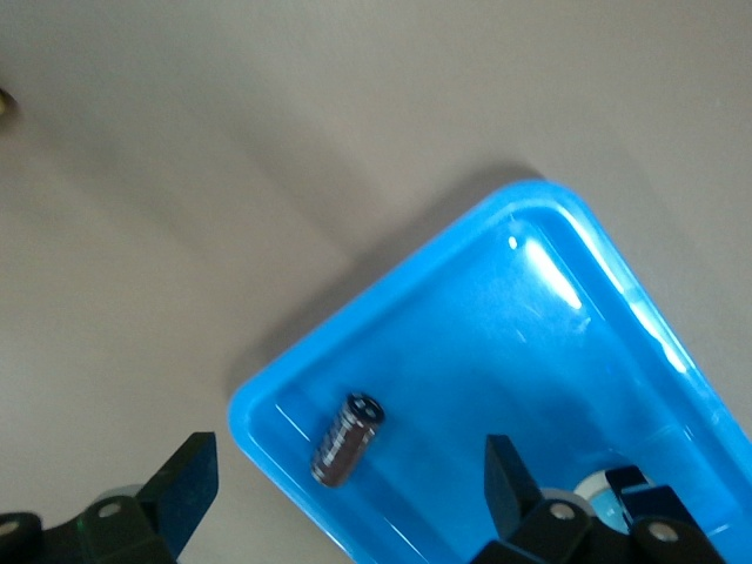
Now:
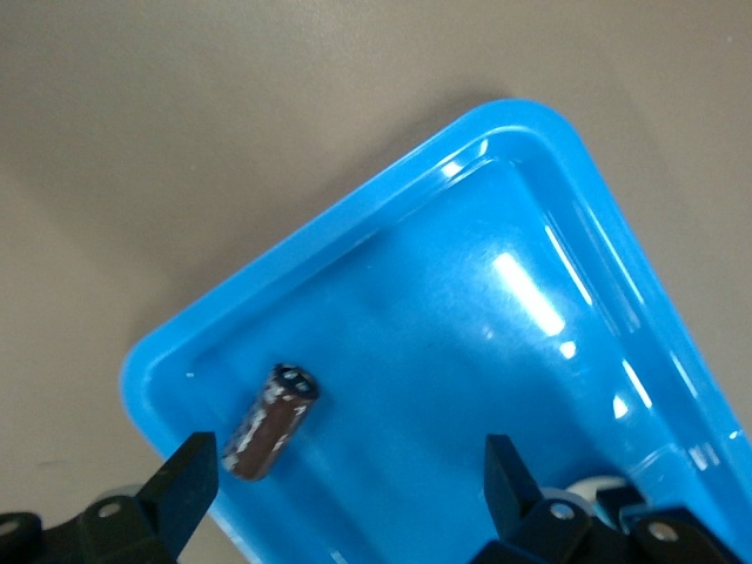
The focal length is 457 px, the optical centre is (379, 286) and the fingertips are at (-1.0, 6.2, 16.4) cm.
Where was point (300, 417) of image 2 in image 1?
[370, 437]
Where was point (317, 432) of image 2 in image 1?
[385, 446]
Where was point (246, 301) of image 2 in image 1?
[323, 352]
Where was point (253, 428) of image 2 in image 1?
[334, 447]
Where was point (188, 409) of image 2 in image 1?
[280, 435]
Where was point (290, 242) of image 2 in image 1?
[356, 305]
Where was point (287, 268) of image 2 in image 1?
[355, 326]
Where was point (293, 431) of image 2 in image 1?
[365, 447]
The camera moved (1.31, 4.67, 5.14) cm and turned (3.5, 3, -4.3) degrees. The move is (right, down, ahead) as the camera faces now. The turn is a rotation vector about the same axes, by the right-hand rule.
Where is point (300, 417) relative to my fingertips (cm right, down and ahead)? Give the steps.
Match in image 1: (370, 437)
Lens distortion: small
With the camera's turn undone = (370, 437) rotated by (-3.5, -3, 4.3) degrees = (333, 467)
Parallax in y = 467 - 417 = 50 px
Pixels from centre = 467 - 286 = 181 px
Depth = (focal length * move down - pixels from centre * move ahead) / parallax = (457 * 4.67 - 181 * 5.14) / 50 = (2134.19 - 930.34) / 50 = 1203.85 / 50 = 24.1 cm
Right of the camera = (x - centre x) * depth / focal length = (300 - 379) * 24.1 / 457 = -4.2 cm
Down from the camera = (y - centre y) * depth / focal length = (417 - 286) * 24.1 / 457 = 6.9 cm
Offset = (right, down, depth) - fingertips = (-4.2, 6.9, 24.1) - (-1.0, 6.2, 16.4) = (-3.2, 0.7, 7.7) cm
Between the fingers? no
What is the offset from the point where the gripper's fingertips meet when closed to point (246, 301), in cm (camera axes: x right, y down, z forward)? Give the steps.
Match in image 1: (323, 352)
Lens distortion: small
With the camera's turn undone = (323, 352) rotated by (-3.5, -3, 4.3) degrees = (292, 376)
Parallax in y = 376 - 301 = 75 px
Pixels from centre = 376 - 286 = 90 px
Depth = (focal length * move down - pixels from centre * move ahead) / parallax = (457 * 4.67 - 90 * 5.14) / 75 = (2134.19 - 462.6) / 75 = 1671.59 / 75 = 22.3 cm
Right of the camera = (x - centre x) * depth / focal length = (246 - 379) * 22.3 / 457 = -6.5 cm
Down from the camera = (y - centre y) * depth / focal length = (301 - 286) * 22.3 / 457 = 0.7 cm
Offset = (right, down, depth) - fingertips = (-6.5, 0.7, 22.3) - (-1.0, 6.2, 16.4) = (-5.5, -5.5, 5.9) cm
Between the fingers? no
